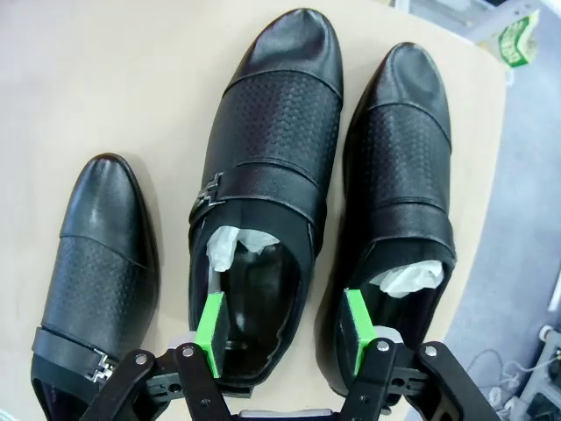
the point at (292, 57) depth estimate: 7.9 inches
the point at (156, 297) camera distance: 10.0 inches
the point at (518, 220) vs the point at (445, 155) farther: The point at (518, 220)
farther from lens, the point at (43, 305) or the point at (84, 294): The point at (43, 305)
